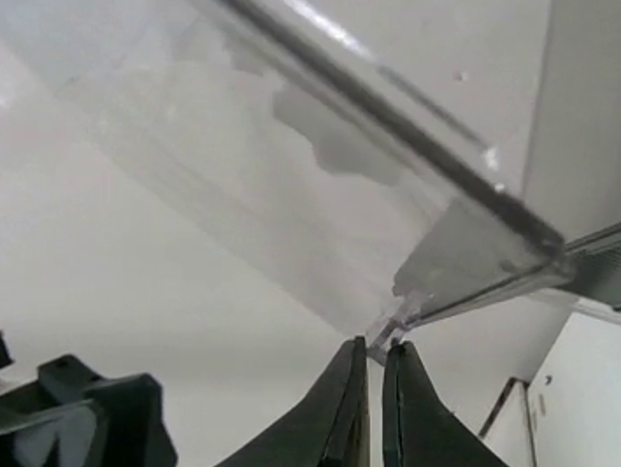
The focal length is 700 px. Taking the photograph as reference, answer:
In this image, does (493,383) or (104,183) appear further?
(493,383)

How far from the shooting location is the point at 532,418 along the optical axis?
0.626m

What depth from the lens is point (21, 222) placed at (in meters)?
0.680

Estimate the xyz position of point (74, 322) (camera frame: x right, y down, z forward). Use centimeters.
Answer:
(-23.4, 9.0, 72.9)

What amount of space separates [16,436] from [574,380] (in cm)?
41.7

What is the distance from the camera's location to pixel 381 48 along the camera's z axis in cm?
54.8

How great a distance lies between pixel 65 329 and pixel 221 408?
177mm

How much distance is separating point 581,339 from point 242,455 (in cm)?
54.2

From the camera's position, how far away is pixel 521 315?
2.169 feet

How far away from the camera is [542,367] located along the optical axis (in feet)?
2.098

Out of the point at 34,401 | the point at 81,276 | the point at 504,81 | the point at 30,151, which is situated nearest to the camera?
the point at 34,401

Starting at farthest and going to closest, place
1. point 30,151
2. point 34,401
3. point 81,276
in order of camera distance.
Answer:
point 81,276, point 30,151, point 34,401

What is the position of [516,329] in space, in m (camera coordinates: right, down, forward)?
(0.206, 0.095, 0.671)

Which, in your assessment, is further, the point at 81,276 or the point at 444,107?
the point at 81,276

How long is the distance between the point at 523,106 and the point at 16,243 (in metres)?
0.482

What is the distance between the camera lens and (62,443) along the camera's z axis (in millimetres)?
335

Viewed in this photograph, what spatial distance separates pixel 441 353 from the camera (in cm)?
70.3

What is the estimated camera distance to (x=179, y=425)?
30.54 inches

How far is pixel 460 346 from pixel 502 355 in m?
0.045

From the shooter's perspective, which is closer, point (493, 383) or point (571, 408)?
point (571, 408)

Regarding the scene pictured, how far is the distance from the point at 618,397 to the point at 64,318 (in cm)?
53.2

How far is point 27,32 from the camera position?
2.039 ft

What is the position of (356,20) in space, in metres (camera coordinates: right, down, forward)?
(0.037, -0.163, 0.540)
